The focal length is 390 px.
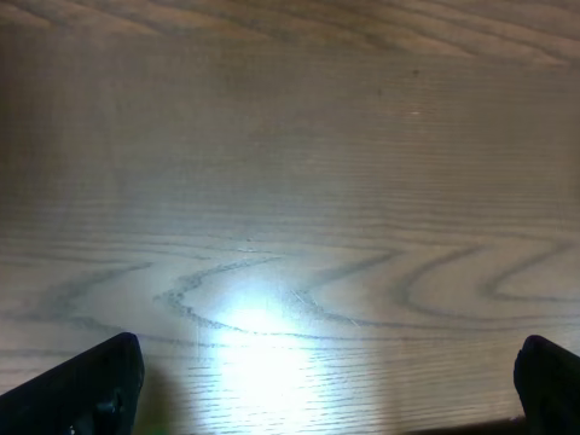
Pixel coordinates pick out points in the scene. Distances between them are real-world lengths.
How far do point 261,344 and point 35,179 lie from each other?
0.229 metres

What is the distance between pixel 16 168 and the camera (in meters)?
0.318

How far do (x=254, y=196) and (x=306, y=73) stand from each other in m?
0.113

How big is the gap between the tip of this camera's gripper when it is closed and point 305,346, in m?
0.289

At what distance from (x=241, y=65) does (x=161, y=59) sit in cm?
6.1

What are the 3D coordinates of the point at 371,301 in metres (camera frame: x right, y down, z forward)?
(0.079, 0.080, 0.370)

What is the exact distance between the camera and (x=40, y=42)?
306 mm

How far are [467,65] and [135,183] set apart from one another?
0.306 m

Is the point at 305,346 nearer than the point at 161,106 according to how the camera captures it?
No

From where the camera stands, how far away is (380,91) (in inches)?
13.31

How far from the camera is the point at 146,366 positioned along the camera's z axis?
1.167ft

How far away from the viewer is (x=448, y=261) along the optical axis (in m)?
0.372

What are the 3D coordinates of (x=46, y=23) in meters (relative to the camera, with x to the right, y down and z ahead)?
(-0.178, -0.142, 0.304)

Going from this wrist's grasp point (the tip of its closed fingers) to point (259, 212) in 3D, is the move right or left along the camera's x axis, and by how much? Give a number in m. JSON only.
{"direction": "left", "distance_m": 0.034}

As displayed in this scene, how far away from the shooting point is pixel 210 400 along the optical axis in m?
0.368

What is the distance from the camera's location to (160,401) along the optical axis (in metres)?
0.362

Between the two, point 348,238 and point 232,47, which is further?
point 348,238

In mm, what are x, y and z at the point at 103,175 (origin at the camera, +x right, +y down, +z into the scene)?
(-147, -33, 326)

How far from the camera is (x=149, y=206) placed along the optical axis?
0.334 metres

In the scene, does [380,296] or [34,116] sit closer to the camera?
[34,116]

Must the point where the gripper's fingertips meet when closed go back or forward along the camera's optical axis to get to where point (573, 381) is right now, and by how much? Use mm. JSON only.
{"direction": "back", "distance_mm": 25}

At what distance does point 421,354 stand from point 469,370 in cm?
6.1

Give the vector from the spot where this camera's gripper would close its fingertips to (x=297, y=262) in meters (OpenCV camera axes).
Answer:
(0.000, 0.007, 0.261)

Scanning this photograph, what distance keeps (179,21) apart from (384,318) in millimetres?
313

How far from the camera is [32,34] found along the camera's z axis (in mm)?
304
